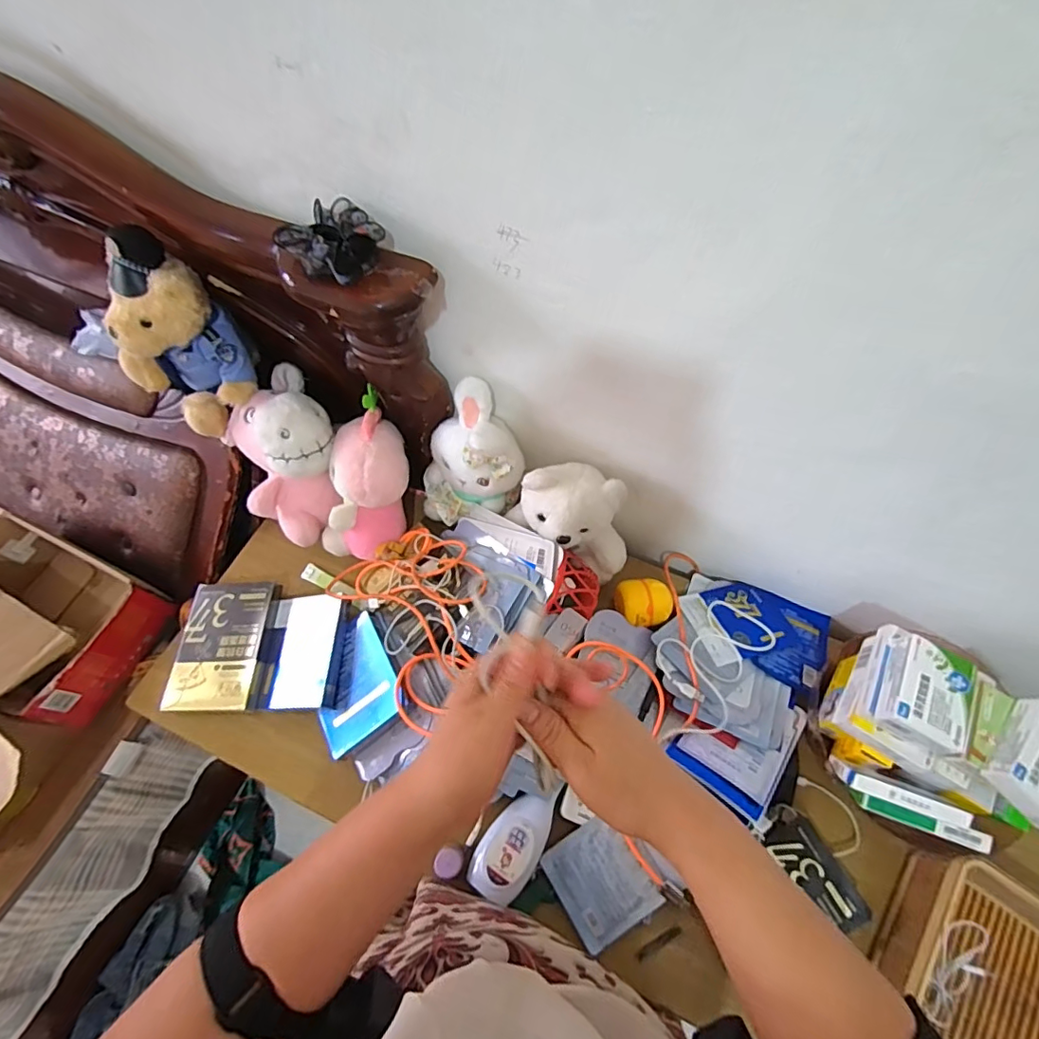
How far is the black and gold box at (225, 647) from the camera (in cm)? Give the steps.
Opposite edges: (232, 584), (203, 712)
Actual size ~ 18.3 cm
Size in the image = sqrt((232 - 203)**2 + (712 - 584)**2) = 131 px
Focal length ~ 530 px
Depth = focal length * actual size / size in the image = 530 * 18.3 / 131 = 74.0 cm
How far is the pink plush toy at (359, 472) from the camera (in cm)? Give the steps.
Opposite edges: (373, 387), (355, 558)
Actual size ~ 24.2 cm
Size in the image = sqrt((373 - 355)**2 + (558 - 387)**2) = 172 px
Depth = focal length * actual size / size in the image = 530 * 24.2 / 172 = 74.6 cm
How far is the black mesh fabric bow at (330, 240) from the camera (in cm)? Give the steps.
Opposite edges: (312, 205), (375, 265)
Actual size ~ 8.4 cm
Size in the image = sqrt((375 - 312)**2 + (265 - 205)**2) = 87 px
Depth = focal length * actual size / size in the image = 530 * 8.4 / 87 = 51.2 cm
